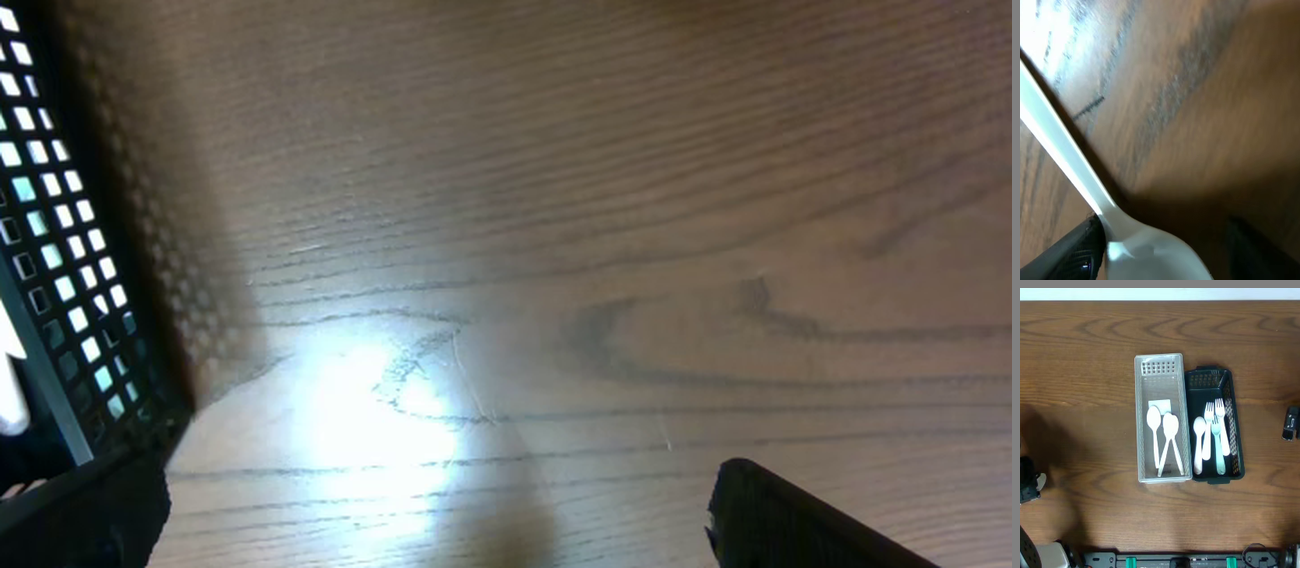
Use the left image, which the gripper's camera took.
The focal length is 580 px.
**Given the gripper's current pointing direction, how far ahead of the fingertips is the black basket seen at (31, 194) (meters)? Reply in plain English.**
For the fingertips to be even with the black basket seen at (31, 194), the arm must advance 0.121 m.

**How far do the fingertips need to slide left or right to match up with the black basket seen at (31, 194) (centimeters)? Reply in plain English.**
The TCP must translate sideways to align with the black basket seen at (31, 194), by 14.0 cm left.

